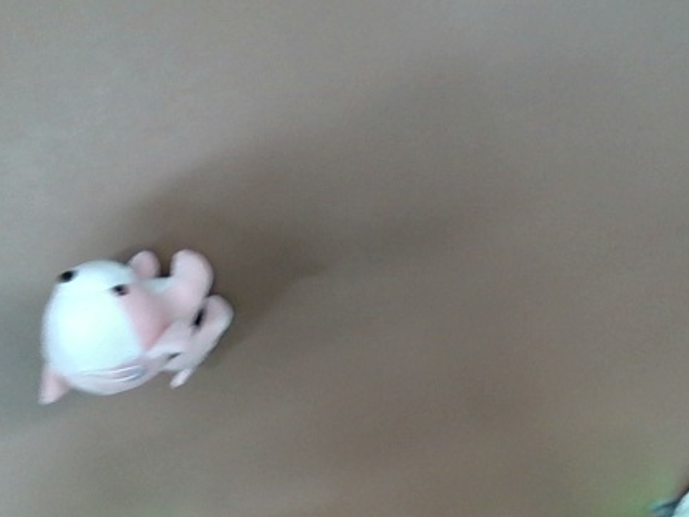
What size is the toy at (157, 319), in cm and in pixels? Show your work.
Actual span ≈ 18.1 cm
Endpoints: (42, 334), (231, 310)
Apparent span = √((231 − 42)² + (334 − 310)²) = 191 px
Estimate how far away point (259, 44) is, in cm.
53.8
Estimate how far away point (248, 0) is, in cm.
52.3
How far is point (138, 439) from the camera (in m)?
0.783
